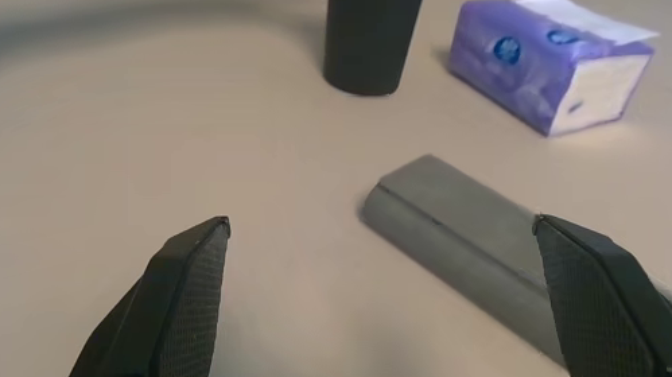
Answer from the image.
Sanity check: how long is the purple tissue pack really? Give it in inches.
5.7 inches

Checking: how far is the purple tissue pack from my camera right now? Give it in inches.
13.9 inches

